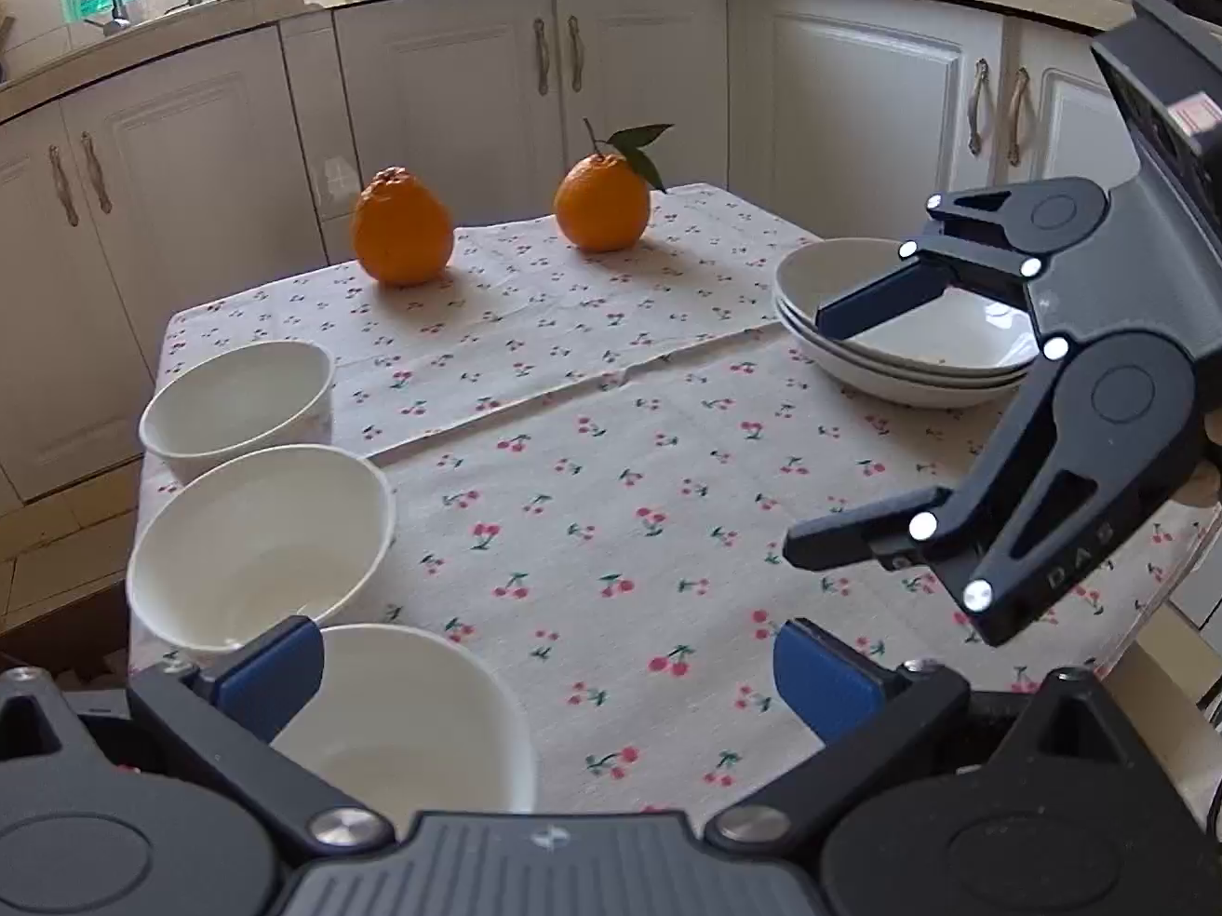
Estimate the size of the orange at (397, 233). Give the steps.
Actual size ~ 7.9 cm
Edges: (363, 268), (435, 196)
Size in the image = sqrt((435 - 363)**2 + (268 - 196)**2) = 102 px
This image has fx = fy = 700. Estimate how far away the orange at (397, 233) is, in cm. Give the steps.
Depth = focal length * actual size / size in the image = 700 * 7.9 / 102 = 54.2 cm
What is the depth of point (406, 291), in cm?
53.2
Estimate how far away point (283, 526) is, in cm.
29.1
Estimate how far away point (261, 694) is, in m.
0.112
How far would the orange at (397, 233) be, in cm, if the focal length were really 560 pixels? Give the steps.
Depth = focal length * actual size / size in the image = 560 * 7.9 / 102 = 43.4 cm
